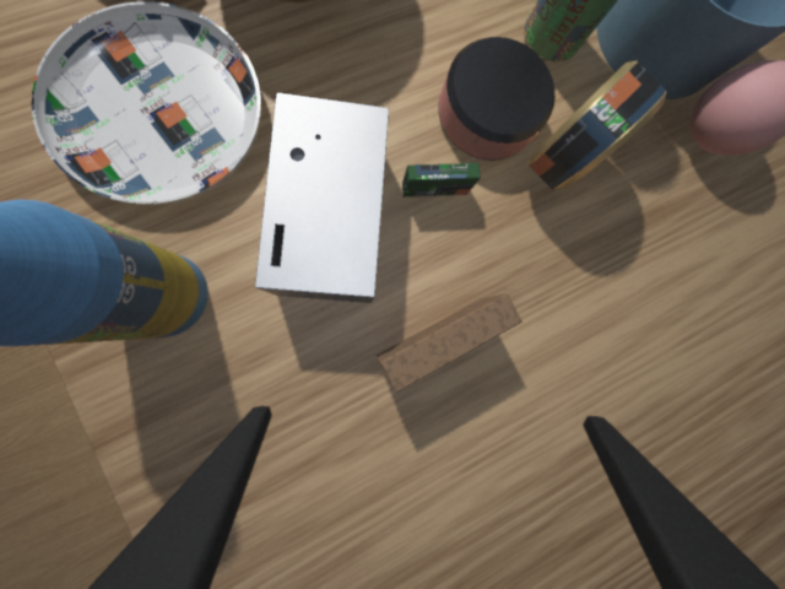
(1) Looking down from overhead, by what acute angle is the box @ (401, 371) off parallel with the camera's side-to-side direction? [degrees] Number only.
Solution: 28
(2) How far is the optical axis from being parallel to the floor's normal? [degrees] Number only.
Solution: 8
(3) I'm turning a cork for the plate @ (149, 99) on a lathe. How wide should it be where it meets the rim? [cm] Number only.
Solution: 14.8
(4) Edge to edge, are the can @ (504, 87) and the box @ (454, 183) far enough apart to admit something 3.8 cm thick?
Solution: No.
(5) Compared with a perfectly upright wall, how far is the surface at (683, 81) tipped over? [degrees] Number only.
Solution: 1
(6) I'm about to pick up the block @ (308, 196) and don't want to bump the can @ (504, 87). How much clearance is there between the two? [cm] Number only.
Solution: 5.3
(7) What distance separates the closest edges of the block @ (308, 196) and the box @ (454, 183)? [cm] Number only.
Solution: 1.7
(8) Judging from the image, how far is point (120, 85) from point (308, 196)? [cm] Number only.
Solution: 18.8
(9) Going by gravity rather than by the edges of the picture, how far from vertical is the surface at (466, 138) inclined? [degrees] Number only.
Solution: 0
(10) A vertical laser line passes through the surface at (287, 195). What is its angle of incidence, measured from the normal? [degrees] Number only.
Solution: 0
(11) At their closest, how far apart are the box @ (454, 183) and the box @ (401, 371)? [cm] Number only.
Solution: 8.6
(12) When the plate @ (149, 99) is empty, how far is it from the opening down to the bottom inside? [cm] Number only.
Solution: 1.6
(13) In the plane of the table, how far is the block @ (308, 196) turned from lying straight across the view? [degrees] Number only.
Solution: 86
